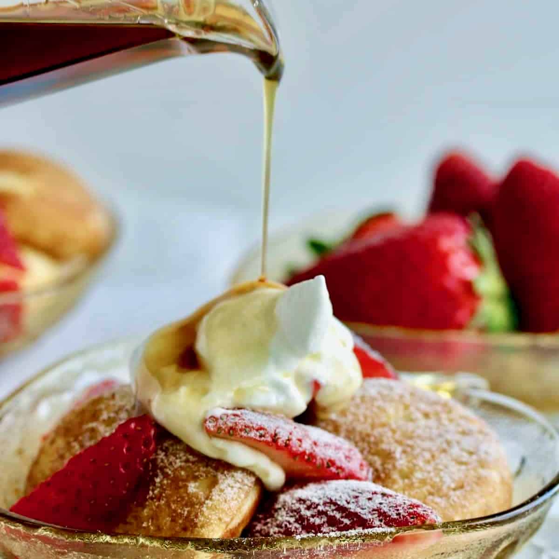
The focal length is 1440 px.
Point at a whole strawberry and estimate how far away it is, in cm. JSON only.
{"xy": [419, 278], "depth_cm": 36.0}
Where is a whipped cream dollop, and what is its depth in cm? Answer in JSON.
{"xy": [249, 366], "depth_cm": 23.2}
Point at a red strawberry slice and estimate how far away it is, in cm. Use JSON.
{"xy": [337, 510], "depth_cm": 21.9}
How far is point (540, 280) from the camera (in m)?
0.375
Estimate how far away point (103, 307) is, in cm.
43.6
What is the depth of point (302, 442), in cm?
22.7
